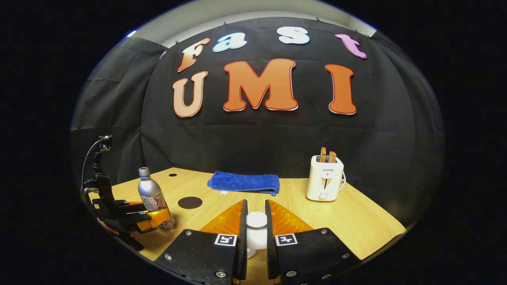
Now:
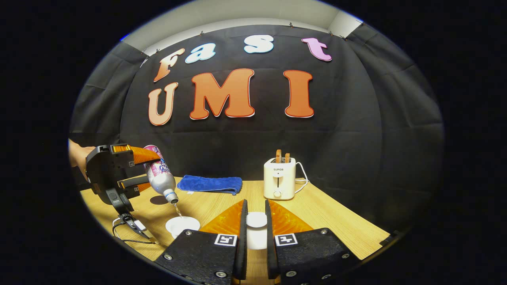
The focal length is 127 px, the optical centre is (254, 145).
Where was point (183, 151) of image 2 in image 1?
[215, 146]
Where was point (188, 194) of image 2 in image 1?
[222, 194]
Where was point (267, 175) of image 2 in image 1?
[314, 176]
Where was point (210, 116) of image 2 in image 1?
[247, 108]
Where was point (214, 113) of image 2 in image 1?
[252, 104]
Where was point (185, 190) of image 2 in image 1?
[218, 189]
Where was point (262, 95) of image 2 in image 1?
[303, 89]
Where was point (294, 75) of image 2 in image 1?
[336, 69]
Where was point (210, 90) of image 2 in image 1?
[247, 79]
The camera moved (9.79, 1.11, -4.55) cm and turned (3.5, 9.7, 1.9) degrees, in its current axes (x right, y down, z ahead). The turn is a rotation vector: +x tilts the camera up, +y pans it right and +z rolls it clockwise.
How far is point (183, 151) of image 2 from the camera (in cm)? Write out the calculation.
Match in image 1: (215, 146)
Lens distortion: too large to triangulate
Estimated depth ≈ 68.2 cm
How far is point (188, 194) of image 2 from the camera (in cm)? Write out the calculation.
Match in image 1: (222, 194)
Lens distortion: too large to triangulate
Estimated depth ≈ 49.4 cm
